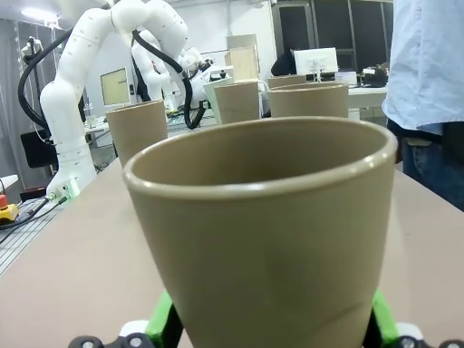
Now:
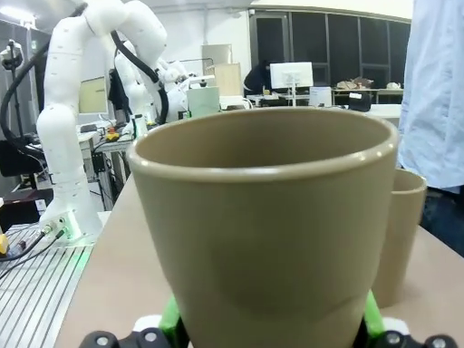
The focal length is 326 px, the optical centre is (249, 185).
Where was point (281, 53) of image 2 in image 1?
[306, 41]
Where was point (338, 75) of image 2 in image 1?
[364, 61]
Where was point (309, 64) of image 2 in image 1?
[333, 50]
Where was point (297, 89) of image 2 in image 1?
[322, 75]
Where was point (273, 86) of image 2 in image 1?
[298, 73]
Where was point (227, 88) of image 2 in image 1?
[242, 71]
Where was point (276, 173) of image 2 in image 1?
moved
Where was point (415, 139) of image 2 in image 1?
[394, 83]
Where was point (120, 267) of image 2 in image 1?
[90, 208]
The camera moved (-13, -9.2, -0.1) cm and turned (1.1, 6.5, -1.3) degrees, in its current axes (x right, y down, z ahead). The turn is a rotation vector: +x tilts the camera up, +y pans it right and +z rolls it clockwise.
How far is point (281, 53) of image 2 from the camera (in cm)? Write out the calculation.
Same point in image 1: (306, 41)
Lens distortion: too large to triangulate
Depth ≈ 550.9 cm
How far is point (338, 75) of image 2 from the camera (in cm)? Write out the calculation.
Same point in image 1: (364, 61)
Lens distortion: too large to triangulate
Depth ≈ 576.8 cm
